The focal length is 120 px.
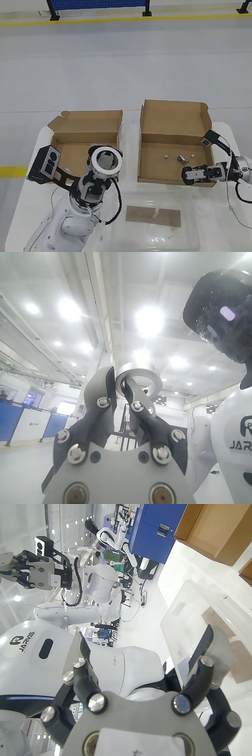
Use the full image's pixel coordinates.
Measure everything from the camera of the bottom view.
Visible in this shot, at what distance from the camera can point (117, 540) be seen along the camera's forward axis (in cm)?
196.6

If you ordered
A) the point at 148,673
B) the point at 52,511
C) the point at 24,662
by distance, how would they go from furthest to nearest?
1. the point at 52,511
2. the point at 148,673
3. the point at 24,662

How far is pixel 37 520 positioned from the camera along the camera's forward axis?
339.4cm

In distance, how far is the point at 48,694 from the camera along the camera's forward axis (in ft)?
1.086

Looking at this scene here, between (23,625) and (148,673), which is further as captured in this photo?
(148,673)

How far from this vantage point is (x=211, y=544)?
339mm

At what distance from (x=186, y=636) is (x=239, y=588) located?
0.709ft

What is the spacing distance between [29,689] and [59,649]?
5.10 inches

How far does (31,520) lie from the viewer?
322.3 centimetres

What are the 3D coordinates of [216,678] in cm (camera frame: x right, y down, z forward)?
(5.9, 3.2, 6.9)

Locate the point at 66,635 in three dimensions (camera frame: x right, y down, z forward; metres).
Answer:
(-0.219, 0.021, 0.450)

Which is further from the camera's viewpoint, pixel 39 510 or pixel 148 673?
pixel 39 510

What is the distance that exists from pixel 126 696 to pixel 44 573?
490 mm

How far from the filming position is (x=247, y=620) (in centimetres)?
23.0

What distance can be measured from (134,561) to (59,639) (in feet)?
7.326

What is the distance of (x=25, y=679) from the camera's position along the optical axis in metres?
0.302

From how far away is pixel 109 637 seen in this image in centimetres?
404.3
